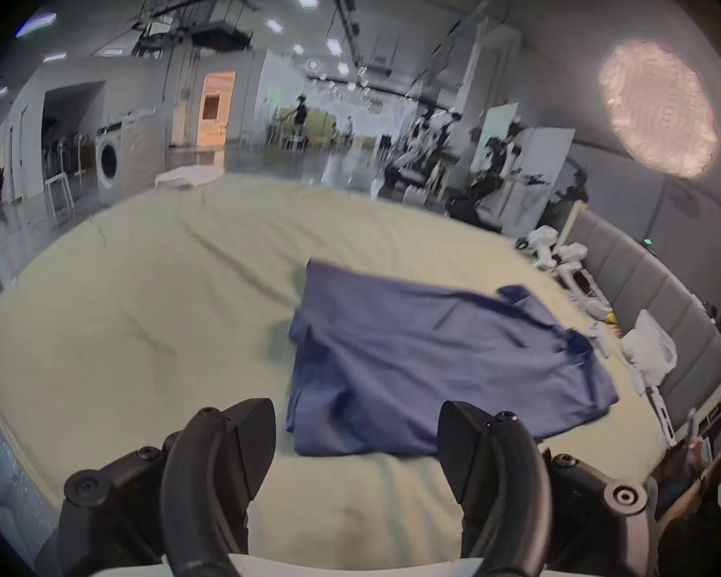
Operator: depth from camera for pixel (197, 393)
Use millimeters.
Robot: 184 mm.
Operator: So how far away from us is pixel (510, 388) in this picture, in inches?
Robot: 10.7 in.
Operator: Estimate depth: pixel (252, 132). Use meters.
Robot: 5.117 m.
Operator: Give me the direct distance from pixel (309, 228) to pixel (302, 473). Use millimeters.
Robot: 482 mm.
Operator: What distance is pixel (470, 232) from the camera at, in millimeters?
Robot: 905 mm.
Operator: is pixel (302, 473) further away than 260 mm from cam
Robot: No.
